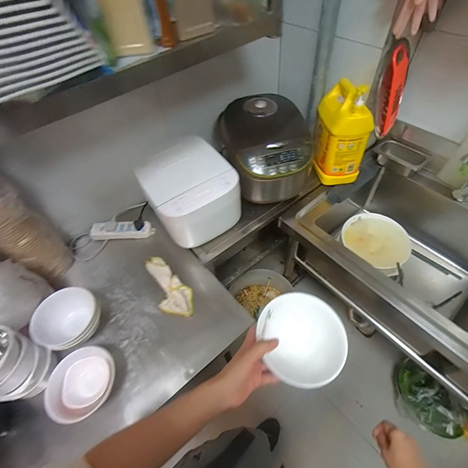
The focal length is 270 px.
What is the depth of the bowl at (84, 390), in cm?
61.2
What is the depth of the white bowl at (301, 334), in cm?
46.4
